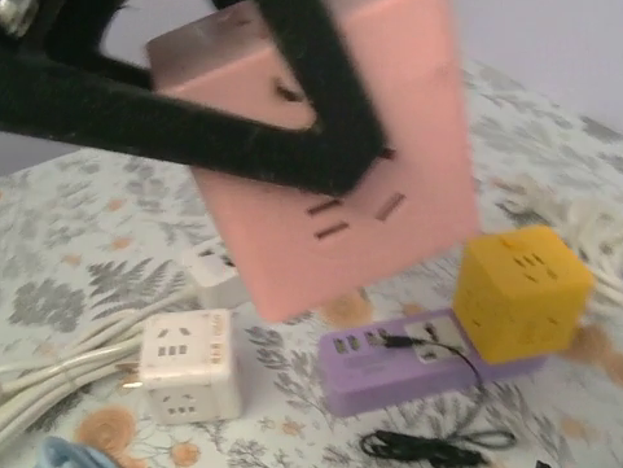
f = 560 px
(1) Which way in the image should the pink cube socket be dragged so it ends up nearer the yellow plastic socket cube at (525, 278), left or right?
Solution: right
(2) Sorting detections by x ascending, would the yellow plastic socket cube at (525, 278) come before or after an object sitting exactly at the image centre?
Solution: after
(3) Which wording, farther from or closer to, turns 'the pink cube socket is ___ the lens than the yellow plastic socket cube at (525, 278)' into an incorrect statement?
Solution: farther from
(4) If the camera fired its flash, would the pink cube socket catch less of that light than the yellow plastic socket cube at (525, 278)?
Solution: no
